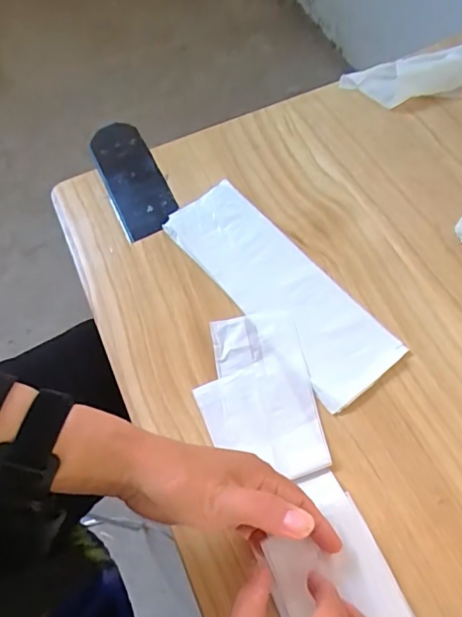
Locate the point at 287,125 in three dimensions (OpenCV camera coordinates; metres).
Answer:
(0.063, -0.206, 0.554)

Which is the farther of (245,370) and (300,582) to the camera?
(245,370)

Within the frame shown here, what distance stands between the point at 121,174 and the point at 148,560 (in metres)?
0.617

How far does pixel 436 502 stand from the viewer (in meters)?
0.367

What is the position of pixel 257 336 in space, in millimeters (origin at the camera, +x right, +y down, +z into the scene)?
(24, 25, 440)

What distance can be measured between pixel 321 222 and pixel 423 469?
25.1cm

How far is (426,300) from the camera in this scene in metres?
0.450

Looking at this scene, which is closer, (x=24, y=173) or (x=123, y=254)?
(x=123, y=254)

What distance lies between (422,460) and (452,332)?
119 millimetres

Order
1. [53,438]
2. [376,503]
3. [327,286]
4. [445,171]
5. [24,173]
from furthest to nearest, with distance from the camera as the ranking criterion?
[24,173] → [445,171] → [327,286] → [376,503] → [53,438]

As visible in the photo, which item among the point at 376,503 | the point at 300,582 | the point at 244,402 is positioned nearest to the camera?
the point at 300,582

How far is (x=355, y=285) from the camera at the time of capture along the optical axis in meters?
0.459

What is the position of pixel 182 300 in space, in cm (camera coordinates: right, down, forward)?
(-4.5, -0.8, 46.7)

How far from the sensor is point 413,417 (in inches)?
15.74

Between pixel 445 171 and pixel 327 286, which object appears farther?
pixel 445 171

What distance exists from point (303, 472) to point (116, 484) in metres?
0.154

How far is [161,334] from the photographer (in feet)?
1.490

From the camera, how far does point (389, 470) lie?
0.382m

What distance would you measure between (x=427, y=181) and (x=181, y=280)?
0.903 ft

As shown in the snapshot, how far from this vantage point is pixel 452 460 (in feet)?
1.252

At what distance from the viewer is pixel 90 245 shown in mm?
502

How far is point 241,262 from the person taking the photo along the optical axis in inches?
18.88

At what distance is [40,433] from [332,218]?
34.3 cm
